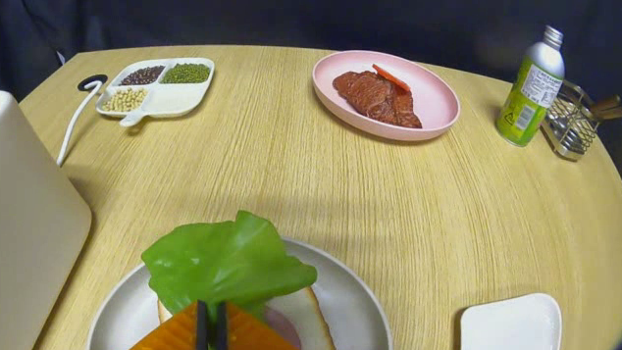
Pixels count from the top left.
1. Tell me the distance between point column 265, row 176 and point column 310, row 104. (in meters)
0.157 meters
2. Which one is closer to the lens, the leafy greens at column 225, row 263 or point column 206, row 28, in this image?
the leafy greens at column 225, row 263
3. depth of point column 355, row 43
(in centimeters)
62.8 centimeters
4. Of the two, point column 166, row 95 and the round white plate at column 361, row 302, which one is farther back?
point column 166, row 95
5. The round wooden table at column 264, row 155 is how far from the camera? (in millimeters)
342 millimeters
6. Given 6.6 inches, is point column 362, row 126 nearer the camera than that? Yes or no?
no
